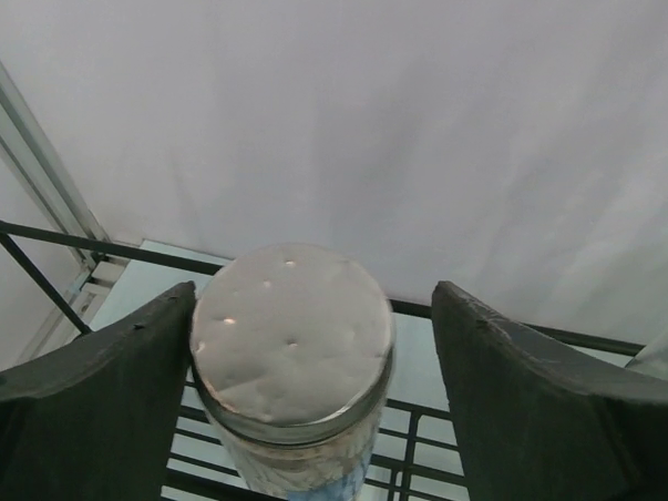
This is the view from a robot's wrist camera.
Q: A robot ignoring depth compares the image sizes of the lid at pixel (291, 317) and the black frame rail at pixel (174, 262). Would it overestimate or underestimate the true size of the black frame rail at pixel (174, 262) relative to the lid at pixel (291, 317)?
A: Underestimate.
Q: For the quickest grab of the black frame rail at pixel (174, 262), should the gripper parked at the right or left edge of the picture be used?
A: Left.
Q: Suppose someone mistakenly exchanged the positions of the black frame rail at pixel (174, 262) and the lid at pixel (291, 317). Would the lid at pixel (291, 317) end up on the right or left of the black frame rail at pixel (174, 262) from this camera's view?
A: Left.
